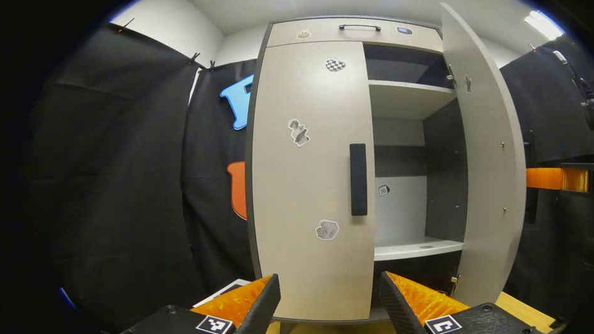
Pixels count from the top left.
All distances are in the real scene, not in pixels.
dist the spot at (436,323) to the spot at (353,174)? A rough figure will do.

299 millimetres

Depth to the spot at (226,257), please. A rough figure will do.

833 millimetres

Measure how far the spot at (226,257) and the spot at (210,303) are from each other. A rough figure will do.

893 millimetres

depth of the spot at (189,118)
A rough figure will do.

886 millimetres

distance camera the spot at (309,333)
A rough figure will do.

378 millimetres

